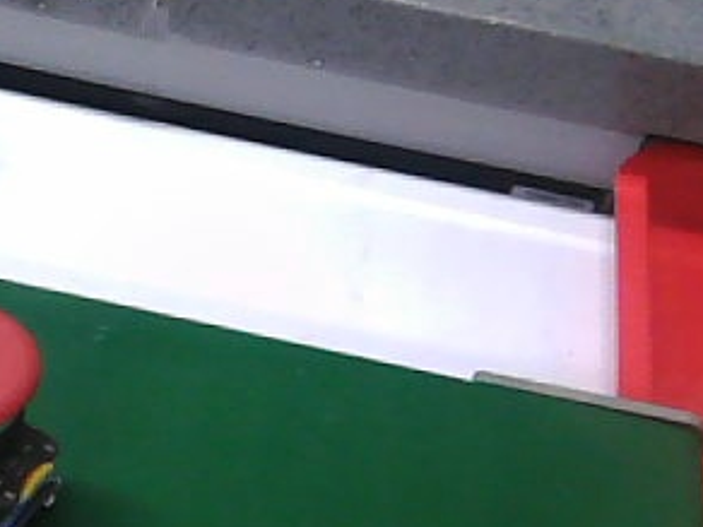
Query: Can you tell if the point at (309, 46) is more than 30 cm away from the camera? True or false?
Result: true
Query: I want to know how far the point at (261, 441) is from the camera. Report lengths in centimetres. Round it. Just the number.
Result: 37
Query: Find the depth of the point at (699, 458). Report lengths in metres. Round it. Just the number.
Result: 0.39
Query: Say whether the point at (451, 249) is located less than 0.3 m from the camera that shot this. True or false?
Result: false
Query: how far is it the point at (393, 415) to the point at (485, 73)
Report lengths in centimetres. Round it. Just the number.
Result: 19
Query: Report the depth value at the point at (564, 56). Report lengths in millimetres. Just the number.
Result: 503
